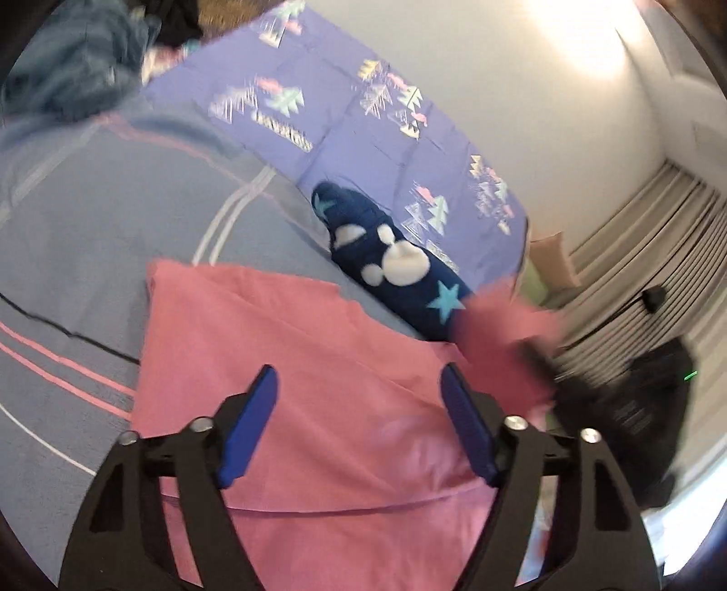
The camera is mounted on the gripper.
Which is nearer to us in this shot, the spot at <350, 154> or the spot at <363, 423>?
Answer: the spot at <363, 423>
Where along the depth axis is the pink shirt near <282, 364>, counting from the camera? Give it in inches.
Answer: 7.3in
I want to know how far the pink shirt near <282, 364> is from the spot at <443, 249>. Give it in inches.
Answer: 30.6in
